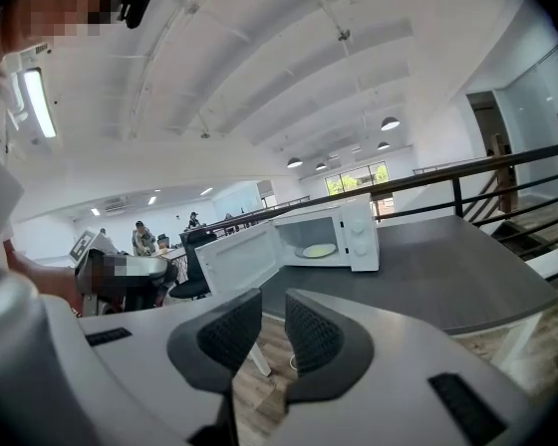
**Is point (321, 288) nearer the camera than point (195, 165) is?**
Yep

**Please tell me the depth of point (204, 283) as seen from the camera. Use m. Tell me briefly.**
Estimated at 1.76 m.

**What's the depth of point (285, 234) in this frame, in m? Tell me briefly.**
The depth is 0.80 m.

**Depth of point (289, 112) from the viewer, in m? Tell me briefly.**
Maybe 3.94 m.

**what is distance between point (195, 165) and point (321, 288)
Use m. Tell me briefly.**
The distance is about 4.42 m.

